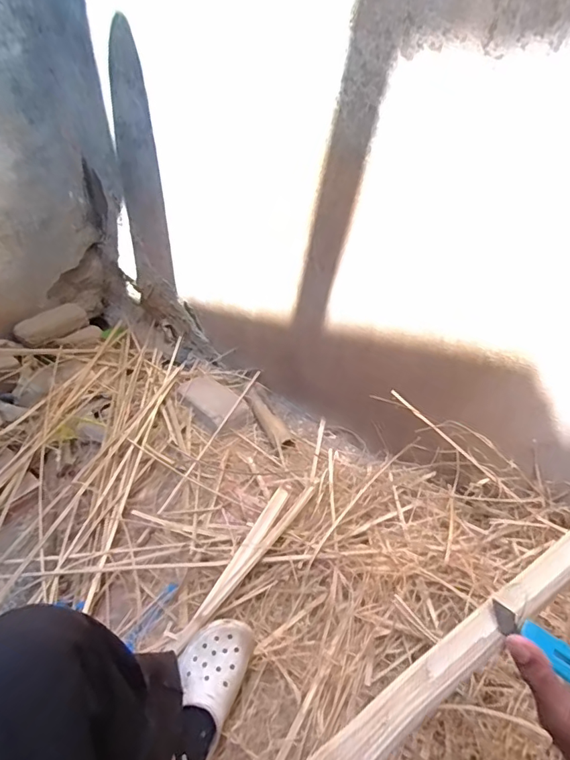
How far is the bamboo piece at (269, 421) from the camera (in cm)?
127.7
